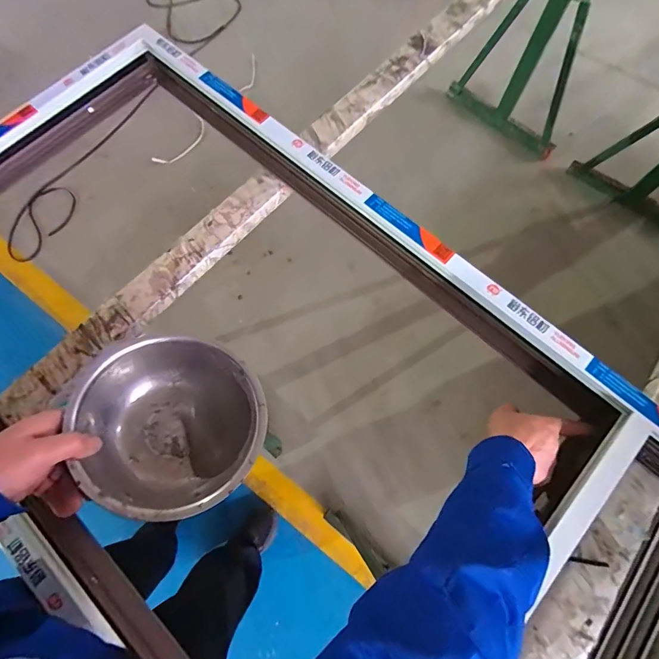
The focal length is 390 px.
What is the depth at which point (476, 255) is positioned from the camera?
1.584 metres

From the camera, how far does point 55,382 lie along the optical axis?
58.9 cm

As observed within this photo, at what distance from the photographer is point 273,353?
55.52 inches

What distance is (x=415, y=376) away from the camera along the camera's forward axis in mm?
1372

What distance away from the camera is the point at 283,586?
3.555 ft

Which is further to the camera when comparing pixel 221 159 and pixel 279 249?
pixel 221 159

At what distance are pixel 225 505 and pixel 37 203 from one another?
4.504ft

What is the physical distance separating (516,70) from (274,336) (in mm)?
1407

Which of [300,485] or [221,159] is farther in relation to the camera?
[221,159]

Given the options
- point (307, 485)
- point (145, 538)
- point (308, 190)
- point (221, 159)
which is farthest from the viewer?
point (221, 159)

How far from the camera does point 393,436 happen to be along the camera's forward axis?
1.284 meters

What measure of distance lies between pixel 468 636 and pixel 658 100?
8.487ft

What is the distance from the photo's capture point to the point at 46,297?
1594 mm

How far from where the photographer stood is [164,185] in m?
1.690

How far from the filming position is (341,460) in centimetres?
126.2

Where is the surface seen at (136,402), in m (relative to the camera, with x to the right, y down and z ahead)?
(-0.241, 0.091, 0.485)

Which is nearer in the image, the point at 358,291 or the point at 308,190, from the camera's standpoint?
the point at 308,190

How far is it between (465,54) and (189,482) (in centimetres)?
209.1

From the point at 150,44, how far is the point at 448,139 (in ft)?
4.854

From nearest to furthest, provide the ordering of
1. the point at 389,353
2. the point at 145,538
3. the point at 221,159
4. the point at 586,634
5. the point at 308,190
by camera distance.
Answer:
the point at 586,634
the point at 308,190
the point at 145,538
the point at 389,353
the point at 221,159

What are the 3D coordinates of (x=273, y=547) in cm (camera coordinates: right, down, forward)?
(-16.8, 65.7, 117.2)

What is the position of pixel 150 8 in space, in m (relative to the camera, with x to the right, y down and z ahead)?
(-0.983, -1.764, 2.132)

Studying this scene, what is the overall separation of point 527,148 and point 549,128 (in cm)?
19.8
